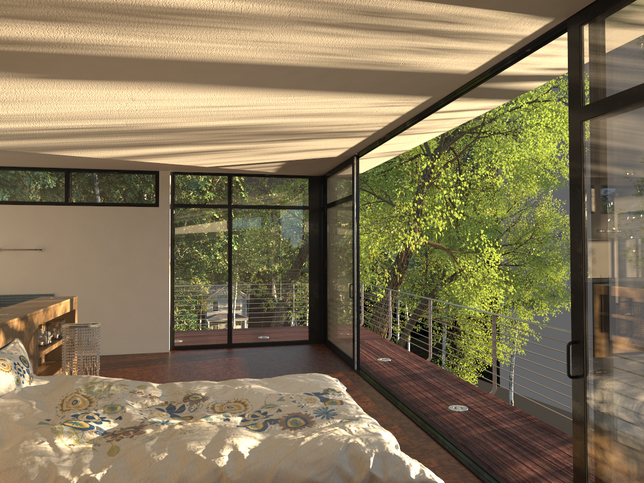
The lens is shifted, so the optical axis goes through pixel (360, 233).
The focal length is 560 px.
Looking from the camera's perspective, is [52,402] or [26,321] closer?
[52,402]

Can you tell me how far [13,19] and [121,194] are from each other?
6.22m

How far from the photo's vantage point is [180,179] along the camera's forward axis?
778 cm

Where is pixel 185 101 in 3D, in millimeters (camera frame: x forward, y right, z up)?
(2997, -943, 710)

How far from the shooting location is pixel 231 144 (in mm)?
4507

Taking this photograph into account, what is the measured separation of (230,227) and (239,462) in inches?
236

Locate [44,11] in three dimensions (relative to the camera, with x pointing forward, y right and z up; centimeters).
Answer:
(171, -97, 68)

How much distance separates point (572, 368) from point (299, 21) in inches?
75.0

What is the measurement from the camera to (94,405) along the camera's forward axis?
108 inches

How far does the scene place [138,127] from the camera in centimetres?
342

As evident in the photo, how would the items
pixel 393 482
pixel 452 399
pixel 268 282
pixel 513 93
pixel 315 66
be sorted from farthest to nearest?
pixel 268 282 > pixel 452 399 > pixel 513 93 > pixel 315 66 > pixel 393 482

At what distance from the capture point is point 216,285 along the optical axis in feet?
25.8

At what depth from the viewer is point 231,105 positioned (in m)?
3.23

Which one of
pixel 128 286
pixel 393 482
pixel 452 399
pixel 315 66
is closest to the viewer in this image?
pixel 393 482

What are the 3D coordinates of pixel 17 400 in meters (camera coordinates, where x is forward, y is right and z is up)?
(2.71, -1.67, -0.82)

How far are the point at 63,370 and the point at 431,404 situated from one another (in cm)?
301

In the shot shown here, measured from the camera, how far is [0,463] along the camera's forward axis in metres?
2.01

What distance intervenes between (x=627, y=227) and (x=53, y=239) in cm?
715

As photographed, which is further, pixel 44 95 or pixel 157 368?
pixel 157 368

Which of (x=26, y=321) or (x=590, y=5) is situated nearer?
(x=590, y=5)

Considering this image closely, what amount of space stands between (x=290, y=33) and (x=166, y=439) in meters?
1.75

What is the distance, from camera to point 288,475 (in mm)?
2141

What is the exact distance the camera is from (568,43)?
257cm
